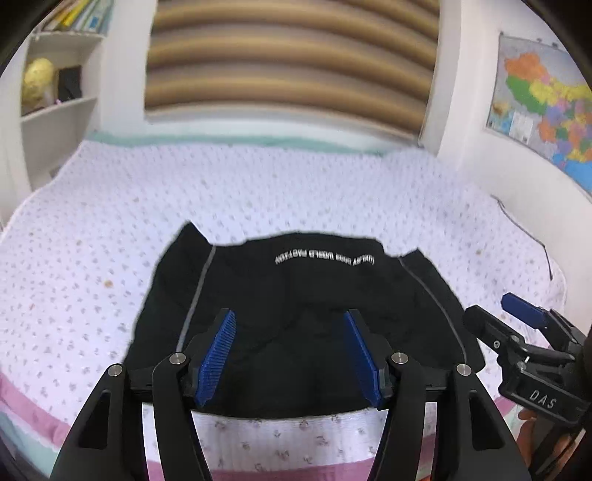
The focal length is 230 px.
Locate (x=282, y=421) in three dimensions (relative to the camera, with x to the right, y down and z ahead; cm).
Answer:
(-1.2, 20.7, 22.3)

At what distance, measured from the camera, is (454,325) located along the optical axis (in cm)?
30.4

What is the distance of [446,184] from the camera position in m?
0.74

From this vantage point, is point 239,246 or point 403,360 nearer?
point 403,360

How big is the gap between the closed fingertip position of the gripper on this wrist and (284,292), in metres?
0.18

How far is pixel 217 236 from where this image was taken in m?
0.51

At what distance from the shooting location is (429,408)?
0.25 m

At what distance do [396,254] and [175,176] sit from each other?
2.361 ft

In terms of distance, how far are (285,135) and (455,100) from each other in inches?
34.63

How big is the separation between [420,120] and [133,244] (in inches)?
52.53

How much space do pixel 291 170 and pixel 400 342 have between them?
27.59 inches

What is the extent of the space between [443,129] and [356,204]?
0.70m

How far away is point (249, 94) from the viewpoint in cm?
81.0

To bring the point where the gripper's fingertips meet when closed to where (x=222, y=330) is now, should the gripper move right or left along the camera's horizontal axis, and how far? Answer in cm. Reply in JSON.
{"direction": "left", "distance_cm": 3.1}

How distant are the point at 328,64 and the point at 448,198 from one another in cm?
75.9

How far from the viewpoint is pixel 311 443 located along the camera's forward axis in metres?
0.21

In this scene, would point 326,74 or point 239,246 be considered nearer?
point 239,246

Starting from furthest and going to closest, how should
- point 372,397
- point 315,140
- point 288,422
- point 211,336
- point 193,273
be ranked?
1. point 315,140
2. point 193,273
3. point 288,422
4. point 211,336
5. point 372,397

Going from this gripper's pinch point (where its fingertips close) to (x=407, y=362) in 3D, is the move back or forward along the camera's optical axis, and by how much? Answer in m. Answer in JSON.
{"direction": "back", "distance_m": 0.061}

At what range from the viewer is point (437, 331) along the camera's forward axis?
0.984 feet

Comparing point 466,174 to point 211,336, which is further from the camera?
point 466,174

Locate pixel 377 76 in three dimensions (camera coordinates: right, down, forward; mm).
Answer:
(402, -825, 791)

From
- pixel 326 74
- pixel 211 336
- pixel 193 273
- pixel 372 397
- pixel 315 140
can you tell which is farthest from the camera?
pixel 315 140

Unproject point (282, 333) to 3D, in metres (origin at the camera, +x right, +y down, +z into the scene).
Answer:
(-0.012, 0.099, 0.265)

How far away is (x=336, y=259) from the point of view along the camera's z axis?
359mm

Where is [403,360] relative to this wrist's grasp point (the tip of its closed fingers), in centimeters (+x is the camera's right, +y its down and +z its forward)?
(4.1, 0.6, -5.9)

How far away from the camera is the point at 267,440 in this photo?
20.1 centimetres
